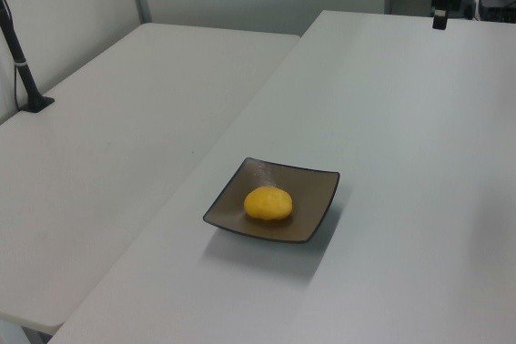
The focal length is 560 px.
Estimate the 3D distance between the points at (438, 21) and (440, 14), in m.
0.01
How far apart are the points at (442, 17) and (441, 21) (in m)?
0.006
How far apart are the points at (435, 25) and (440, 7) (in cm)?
4.2
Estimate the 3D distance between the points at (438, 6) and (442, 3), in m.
0.009
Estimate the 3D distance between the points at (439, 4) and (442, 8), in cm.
0.9
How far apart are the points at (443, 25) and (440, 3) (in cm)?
5.1
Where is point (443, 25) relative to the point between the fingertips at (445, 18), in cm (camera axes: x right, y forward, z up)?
-1.5, -4.3, -2.3
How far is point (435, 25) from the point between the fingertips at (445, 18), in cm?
5.7
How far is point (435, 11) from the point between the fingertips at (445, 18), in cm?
5.8
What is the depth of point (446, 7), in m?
0.88
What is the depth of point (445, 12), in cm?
90.8
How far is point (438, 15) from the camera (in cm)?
91.0
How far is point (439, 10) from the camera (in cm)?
90.3
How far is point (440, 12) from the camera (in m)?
0.91
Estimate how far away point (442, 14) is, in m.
0.90
